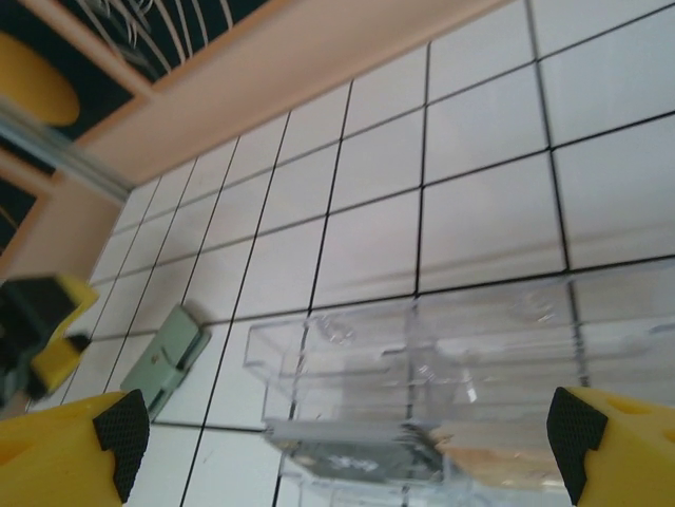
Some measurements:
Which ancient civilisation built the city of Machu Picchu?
The Inca

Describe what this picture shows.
A gripper with yellow and black fingers is held near clear plastic trays in front of a white tiled surface, with a small grey-green object off to the left.

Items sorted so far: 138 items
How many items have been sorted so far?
138 items

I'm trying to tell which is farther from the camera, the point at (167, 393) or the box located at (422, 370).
The point at (167, 393).

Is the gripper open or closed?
The gripper is open.

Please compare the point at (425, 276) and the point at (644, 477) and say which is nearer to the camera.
The point at (644, 477).

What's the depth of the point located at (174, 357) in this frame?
40.6 cm.

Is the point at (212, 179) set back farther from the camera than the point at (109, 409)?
Yes.

